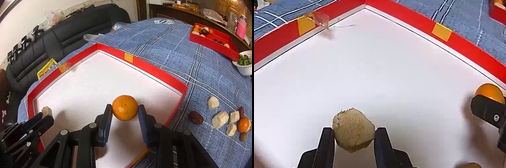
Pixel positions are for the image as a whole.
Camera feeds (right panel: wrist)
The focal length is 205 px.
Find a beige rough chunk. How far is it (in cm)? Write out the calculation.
Location: (354, 129)
Opposite edges: (347, 109), (360, 150)
Size in the image = √((360 − 347)² + (150 − 109)²) = 43 px
Real size ≈ 2.6 cm
Depth = focal length × real size / size in the image = 205 × 2.6 / 43 = 12.4 cm
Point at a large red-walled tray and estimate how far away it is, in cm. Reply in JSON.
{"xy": [442, 33], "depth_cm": 25.0}
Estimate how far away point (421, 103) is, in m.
0.18
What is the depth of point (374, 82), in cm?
19.5
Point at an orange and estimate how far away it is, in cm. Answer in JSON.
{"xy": [489, 93], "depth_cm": 15.4}
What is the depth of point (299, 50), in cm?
21.3
